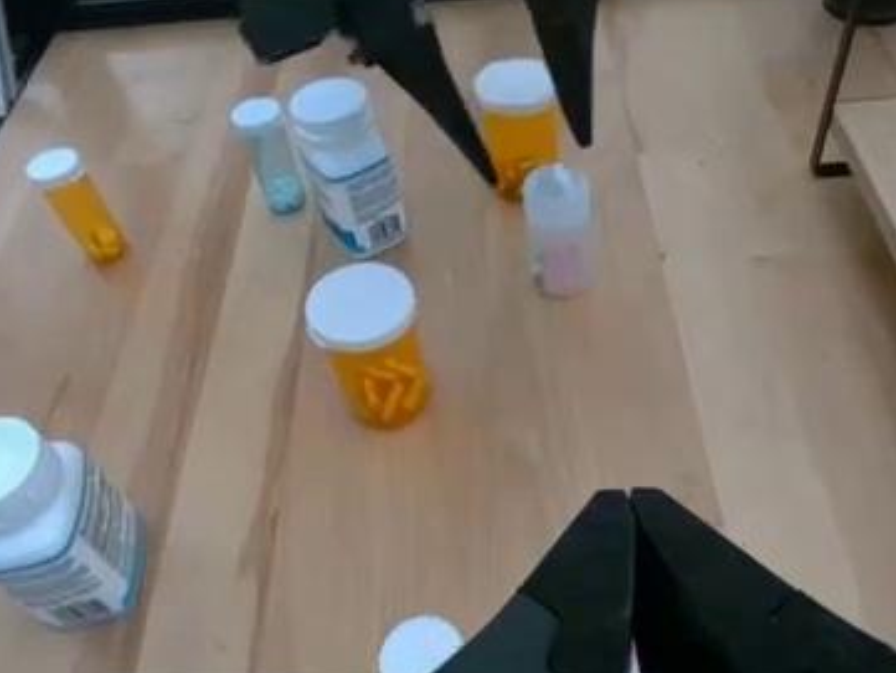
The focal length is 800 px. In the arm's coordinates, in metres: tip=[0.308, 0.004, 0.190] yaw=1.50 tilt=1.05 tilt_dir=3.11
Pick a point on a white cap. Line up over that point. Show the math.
White cap: at (363, 294)
Spot straight below the gripper: below the picture
Error right in the picture ≈ -0.095 m
Error up in the picture ≈ 0.184 m
Picture right, in the arm's axes = (cos(yaw), sin(yaw)) = (cos(1.50), sin(1.50)) = (0.071, 0.997)
Picture up, in the arm's axes = (-sin(yaw), cos(yaw)) = (-0.997, 0.071)
Move = error right × picture right + error up × picture up = -0.095 × (0.071, 0.997) + 0.184 × (-0.997, 0.071) = (-0.190, -0.082) m
Target = tip + move = (0.308, 0.004) + (-0.190, -0.082) = (0.118, -0.078) m
Length of the move = √((-0.190)² + (-0.082)²) = 0.207 m
Already lined up (within 0.02 m)? 0.207 ≥ 0.02, so no
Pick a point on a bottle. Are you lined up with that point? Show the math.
Bottle: at (28, 502)
Spot straight below the gripper: below the picture
Error right in the picture ≈ -0.194 m
Error up in the picture ≈ 0.083 m
Picture right, in the arm's axes = (cos(yaw), sin(yaw)) = (cos(1.50), sin(1.50)) = (0.071, 0.997)
Picture up, in the arm's axes = (-sin(yaw), cos(yaw)) = (-0.997, 0.071)
Move = error right × picture right + error up × picture up = -0.194 × (0.071, 0.997) + 0.083 × (-0.997, 0.071) = (-0.097, -0.188) m
Target = tip + move = (0.308, 0.004) + (-0.097, -0.188) = (0.211, -0.184) m
Length of the move = √((-0.097)² + (-0.188)²) = 0.212 m
Lined up (within 0.02 m)? 0.212 ≥ 0.02, so no
